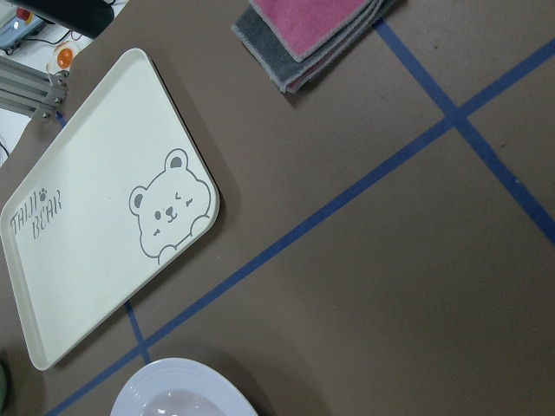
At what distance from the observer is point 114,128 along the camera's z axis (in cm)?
51.3

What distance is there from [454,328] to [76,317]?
0.449 metres

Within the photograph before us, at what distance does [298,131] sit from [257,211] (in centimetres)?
8.6

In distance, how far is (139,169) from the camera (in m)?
0.480

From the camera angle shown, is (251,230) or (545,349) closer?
(545,349)

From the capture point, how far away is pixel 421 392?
0.293 metres

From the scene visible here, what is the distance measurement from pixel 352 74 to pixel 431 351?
0.766 ft

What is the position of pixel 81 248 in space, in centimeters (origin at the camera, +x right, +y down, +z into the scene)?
(-25.7, 5.5, 52.3)

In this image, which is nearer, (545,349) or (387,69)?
(545,349)

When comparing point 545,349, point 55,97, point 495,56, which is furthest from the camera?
point 55,97

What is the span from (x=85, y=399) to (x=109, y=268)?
16.4cm

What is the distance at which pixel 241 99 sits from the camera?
41.1 centimetres

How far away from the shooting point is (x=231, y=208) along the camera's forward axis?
0.402m

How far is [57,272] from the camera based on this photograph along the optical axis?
0.546m

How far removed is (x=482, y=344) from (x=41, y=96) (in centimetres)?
61.1

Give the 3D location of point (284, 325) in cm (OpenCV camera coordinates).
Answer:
(0.6, 10.6, 35.7)

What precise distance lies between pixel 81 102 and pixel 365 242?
45.1cm

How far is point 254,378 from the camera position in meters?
0.368

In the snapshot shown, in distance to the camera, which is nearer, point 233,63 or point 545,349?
point 545,349

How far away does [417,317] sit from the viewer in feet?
0.986

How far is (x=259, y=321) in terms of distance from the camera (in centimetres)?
37.2

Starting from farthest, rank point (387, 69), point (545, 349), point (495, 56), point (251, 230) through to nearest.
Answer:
1. point (251, 230)
2. point (387, 69)
3. point (495, 56)
4. point (545, 349)

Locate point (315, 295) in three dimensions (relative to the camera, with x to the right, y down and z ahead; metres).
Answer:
(0.032, 0.077, 0.345)
